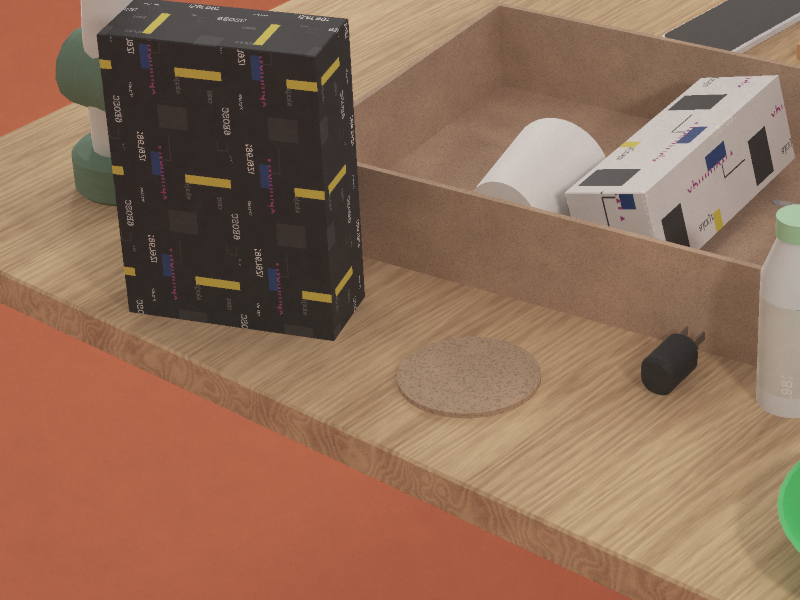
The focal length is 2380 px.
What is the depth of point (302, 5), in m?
2.157
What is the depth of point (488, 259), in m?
1.683
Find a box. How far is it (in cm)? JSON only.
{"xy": [691, 163], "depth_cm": 168.5}
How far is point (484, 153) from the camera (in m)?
1.879
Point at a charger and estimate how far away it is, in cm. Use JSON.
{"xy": [670, 362], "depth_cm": 155.6}
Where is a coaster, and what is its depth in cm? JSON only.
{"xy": [469, 377], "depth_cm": 159.2}
